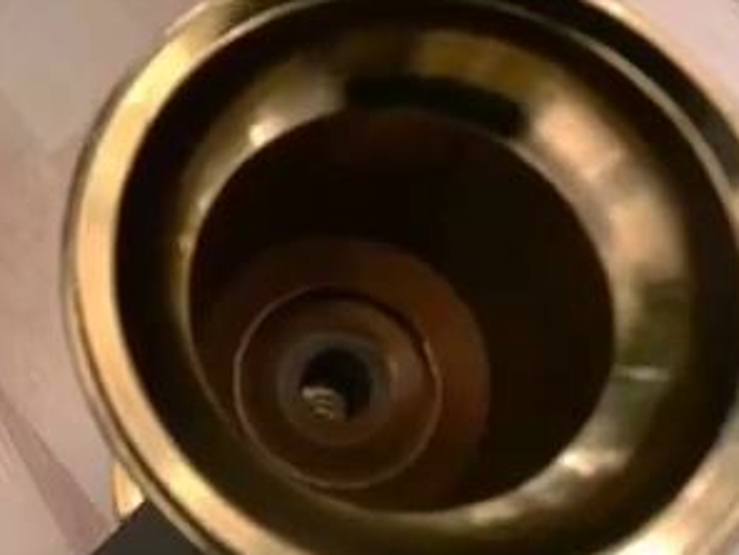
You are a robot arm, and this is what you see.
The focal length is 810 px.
Q: Camera-to-cup at (435,298) range? Use a full sentence.
A: The camera's distance to the cup at (435,298) comes out to 10.2 centimeters.
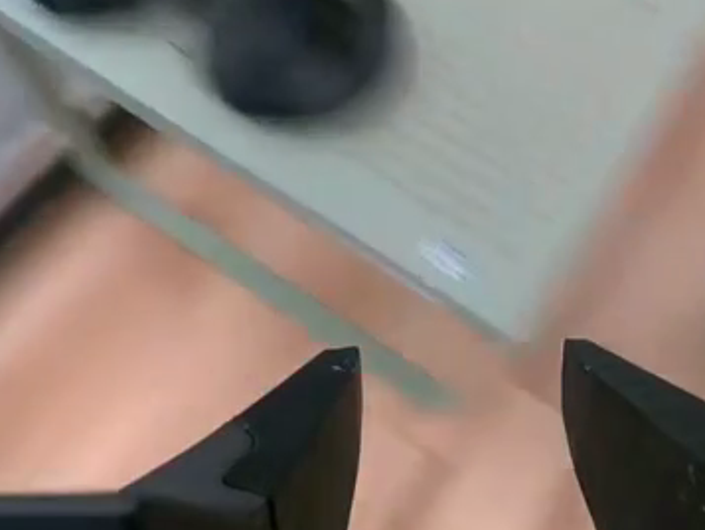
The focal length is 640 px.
Q: Camera-to-pixel (538,50) range? Use a full sentence.
A: The camera's distance to pixel (538,50) comes out to 21.3 centimeters.
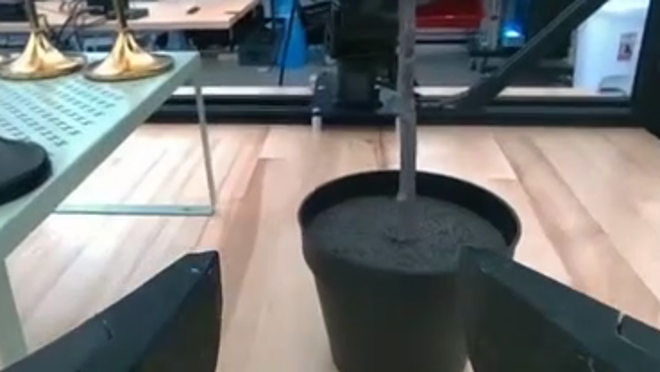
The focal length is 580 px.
Q: Camera-to-gold bases at (36,58) range? Use a full sentence.
A: The camera's distance to the gold bases at (36,58) comes out to 41.5 centimeters.
